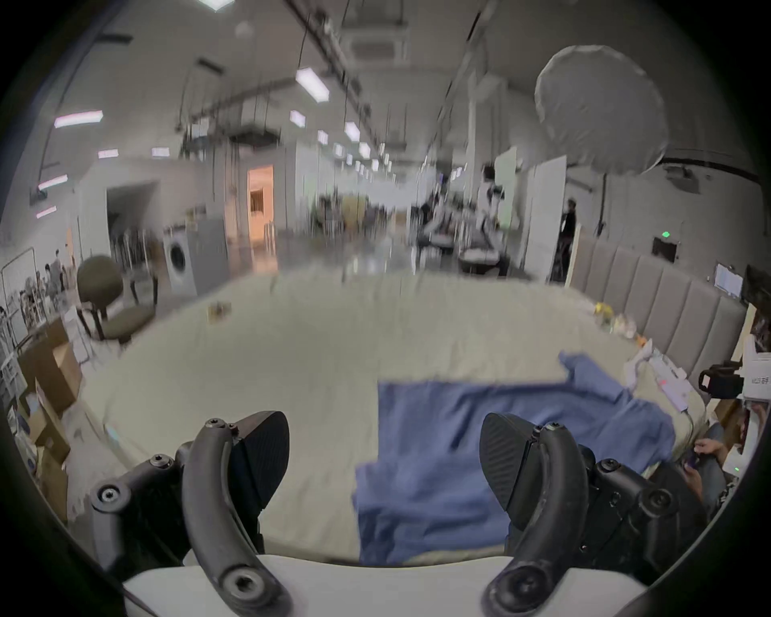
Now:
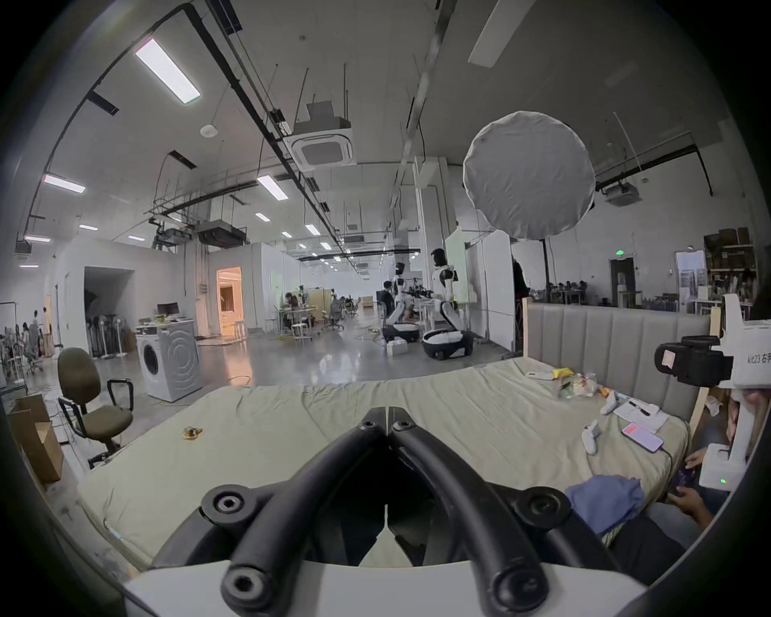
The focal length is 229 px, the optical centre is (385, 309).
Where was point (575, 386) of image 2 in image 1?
[616, 324]
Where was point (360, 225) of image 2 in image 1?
[403, 132]
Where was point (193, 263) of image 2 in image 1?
[222, 167]
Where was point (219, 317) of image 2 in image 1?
[249, 220]
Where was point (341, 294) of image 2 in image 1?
[375, 203]
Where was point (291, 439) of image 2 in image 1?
[331, 314]
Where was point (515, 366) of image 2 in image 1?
[558, 291]
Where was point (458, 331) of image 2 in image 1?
[495, 252]
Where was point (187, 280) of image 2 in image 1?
[216, 185]
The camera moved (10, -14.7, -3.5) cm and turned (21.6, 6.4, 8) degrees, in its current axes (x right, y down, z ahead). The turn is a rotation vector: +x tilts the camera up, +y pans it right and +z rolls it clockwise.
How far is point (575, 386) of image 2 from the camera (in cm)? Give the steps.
Same point in image 1: (616, 324)
Lens distortion: too large to triangulate
Estimated depth: about 73.0 cm
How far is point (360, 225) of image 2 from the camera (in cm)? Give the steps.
Same point in image 1: (403, 132)
Lens distortion: too large to triangulate
Estimated depth: about 874.7 cm
